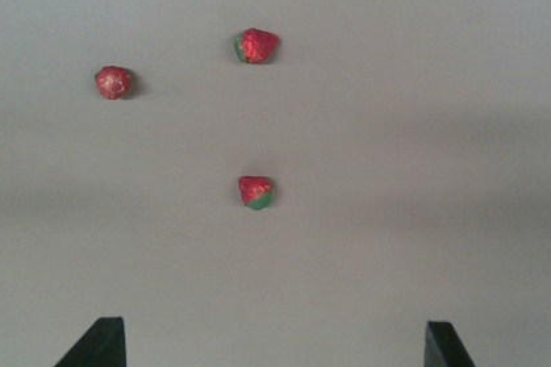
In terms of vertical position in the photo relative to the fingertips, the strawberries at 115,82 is further up.
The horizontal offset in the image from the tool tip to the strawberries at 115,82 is 17.3 centimeters to the left.
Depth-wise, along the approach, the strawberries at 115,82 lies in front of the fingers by 32.7 centimeters.
